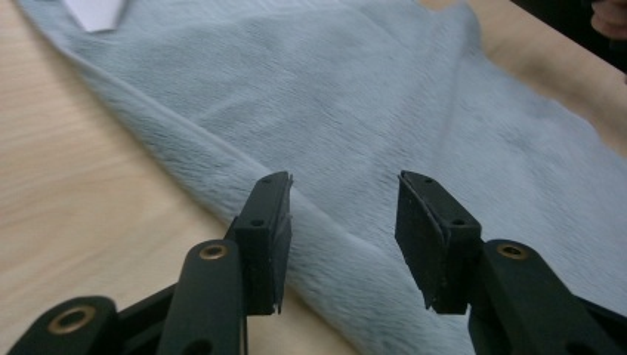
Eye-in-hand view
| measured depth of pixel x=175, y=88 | 18.6 centimeters |
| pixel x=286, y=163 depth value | 17.7 centimeters |
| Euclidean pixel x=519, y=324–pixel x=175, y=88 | 19.2 centimeters |
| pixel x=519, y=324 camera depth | 5.1 centimeters |
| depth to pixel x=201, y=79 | 19.7 centimeters |
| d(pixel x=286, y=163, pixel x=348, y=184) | 3.7 centimeters |
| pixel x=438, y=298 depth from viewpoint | 7.7 centimeters |
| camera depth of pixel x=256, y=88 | 20.6 centimeters |
